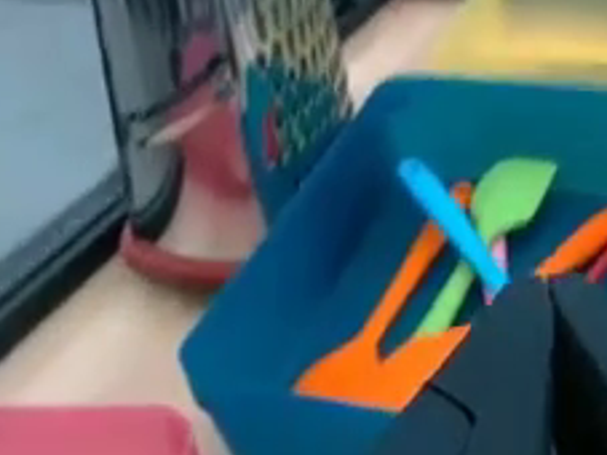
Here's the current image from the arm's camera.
Determine the additional camera distance of point (x=54, y=140) over point (x=343, y=177). Answer in millimetres. No need to be exact. Just the number. -> 2024
I need to know which of point (x=386, y=191) and point (x=145, y=33) is farther from the camera. -> point (x=386, y=191)
What's the camera depth reading for point (x=241, y=394) in millimetres? No need to be exact. Just the number. -> 318
